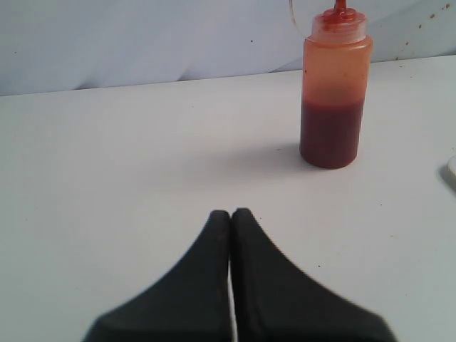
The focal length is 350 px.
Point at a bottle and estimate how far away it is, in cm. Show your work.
Position in the image: (335, 92)
Endpoints: (302, 79), (366, 88)
Size in the image = √((366 − 302)² + (88 − 79)²) = 65 px
True size ≈ 7.1 cm
Depth = focal length × true size / size in the image = 350 × 7.1 / 65 = 38.2 cm
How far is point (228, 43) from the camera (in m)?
0.67
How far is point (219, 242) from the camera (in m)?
0.10
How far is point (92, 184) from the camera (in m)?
0.45
